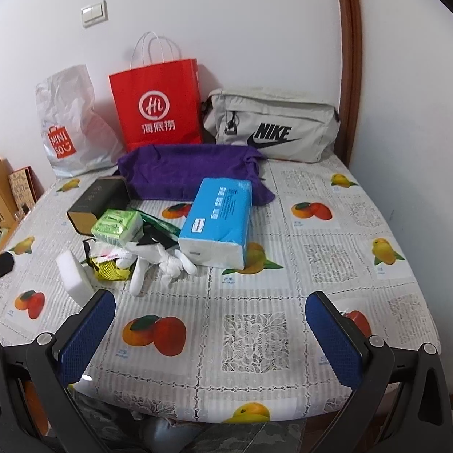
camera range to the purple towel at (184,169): 54 cm
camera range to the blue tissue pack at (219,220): 31 cm
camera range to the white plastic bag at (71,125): 47 cm
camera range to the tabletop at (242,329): 25 cm
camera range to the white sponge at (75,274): 26 cm
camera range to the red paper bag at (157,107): 53 cm
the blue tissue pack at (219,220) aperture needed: 9 cm
